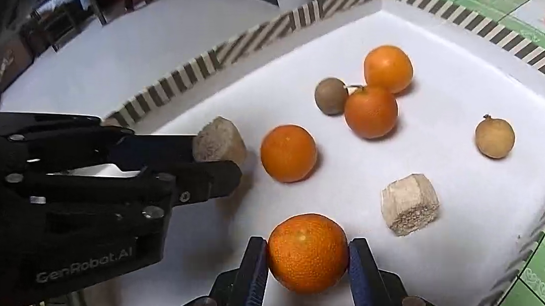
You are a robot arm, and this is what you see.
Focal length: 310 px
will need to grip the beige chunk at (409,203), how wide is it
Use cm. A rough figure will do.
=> 3 cm.
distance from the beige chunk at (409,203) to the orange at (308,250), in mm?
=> 53 mm.
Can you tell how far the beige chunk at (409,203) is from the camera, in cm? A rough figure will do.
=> 13 cm.
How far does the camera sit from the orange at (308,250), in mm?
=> 106 mm.
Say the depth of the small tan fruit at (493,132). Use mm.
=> 149 mm.
